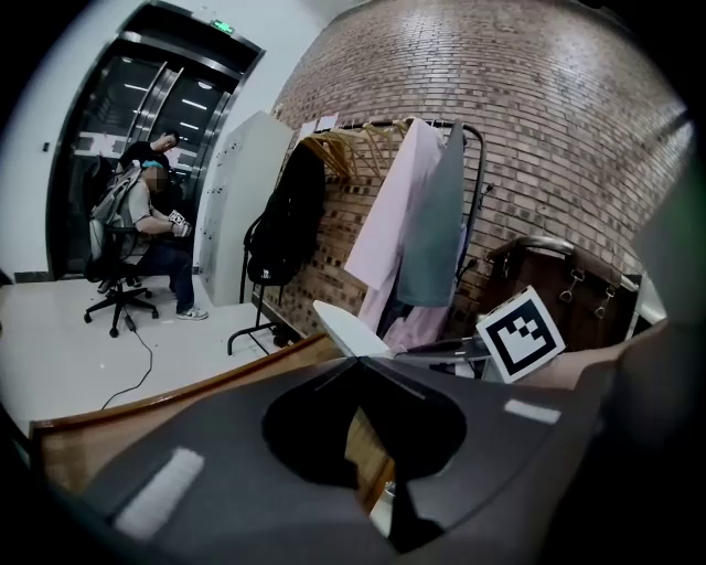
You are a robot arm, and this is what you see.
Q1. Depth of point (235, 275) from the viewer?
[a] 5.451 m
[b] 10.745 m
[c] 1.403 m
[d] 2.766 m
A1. [c]

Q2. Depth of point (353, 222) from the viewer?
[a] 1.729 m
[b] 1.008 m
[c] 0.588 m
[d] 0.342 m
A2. [b]

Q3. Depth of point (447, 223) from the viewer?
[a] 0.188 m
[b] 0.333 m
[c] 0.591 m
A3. [b]

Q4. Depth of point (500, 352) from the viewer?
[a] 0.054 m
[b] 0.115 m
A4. [b]

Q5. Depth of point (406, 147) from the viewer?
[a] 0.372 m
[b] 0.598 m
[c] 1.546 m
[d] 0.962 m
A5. [a]

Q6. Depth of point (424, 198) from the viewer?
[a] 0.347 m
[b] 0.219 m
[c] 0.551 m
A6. [a]

